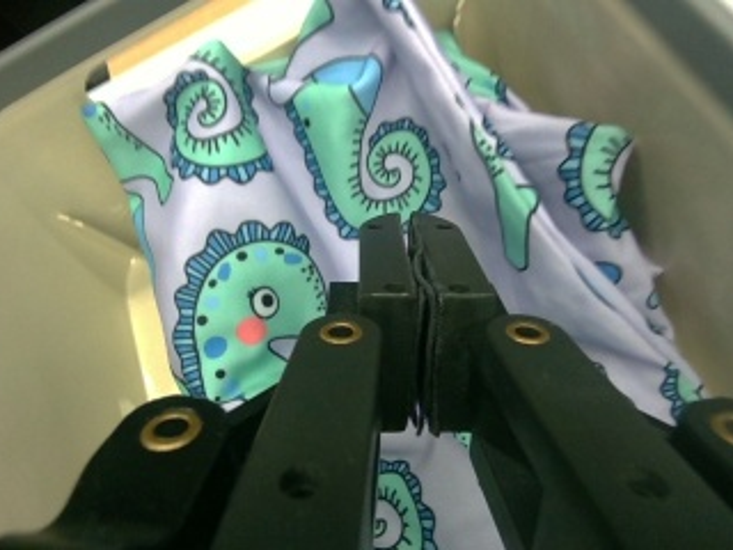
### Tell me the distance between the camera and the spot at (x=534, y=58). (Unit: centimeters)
15.2

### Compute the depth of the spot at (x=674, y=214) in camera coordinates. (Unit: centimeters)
12.4

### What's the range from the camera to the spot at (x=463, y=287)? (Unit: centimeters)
8.5

